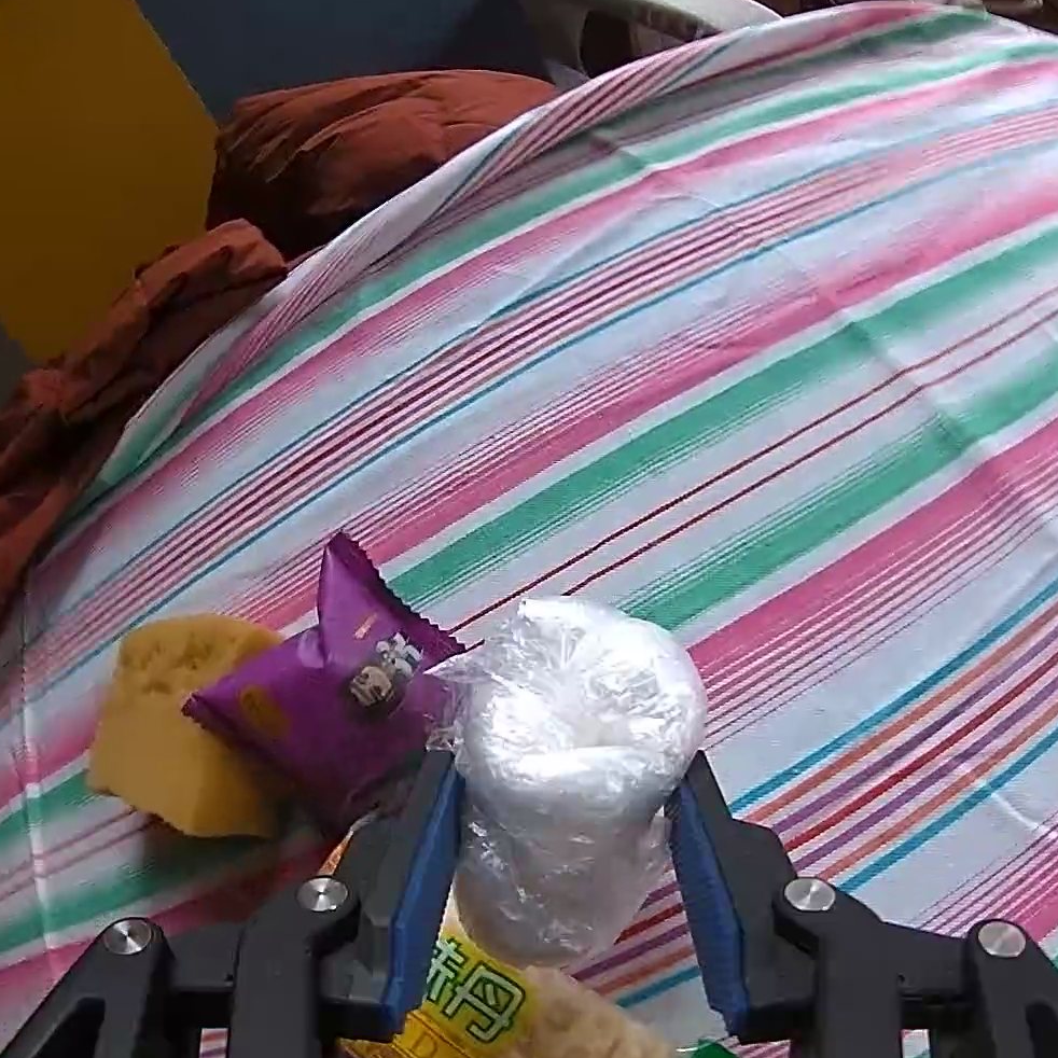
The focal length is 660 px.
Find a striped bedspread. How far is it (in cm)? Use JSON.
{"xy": [891, 352], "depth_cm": 17.8}
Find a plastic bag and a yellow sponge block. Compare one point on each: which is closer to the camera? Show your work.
Plastic bag: at (580, 707), depth ≈ 10.2 cm
Yellow sponge block: at (155, 761), depth ≈ 15.2 cm
Compare the depths: 10.2 < 15.2
Closer: plastic bag
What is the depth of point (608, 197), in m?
0.239
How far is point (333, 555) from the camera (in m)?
0.161
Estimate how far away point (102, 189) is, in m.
0.520
